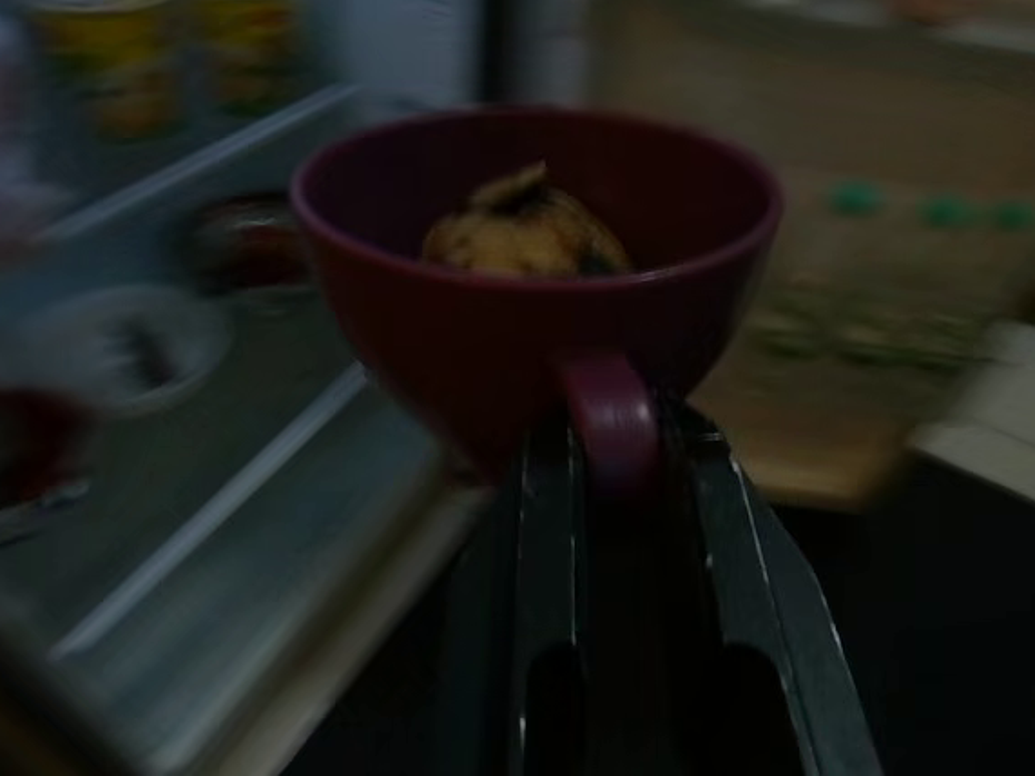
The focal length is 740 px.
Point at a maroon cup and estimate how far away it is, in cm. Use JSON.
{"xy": [481, 350], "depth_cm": 10.6}
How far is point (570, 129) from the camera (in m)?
0.171
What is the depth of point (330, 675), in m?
0.758
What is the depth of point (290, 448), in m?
0.645
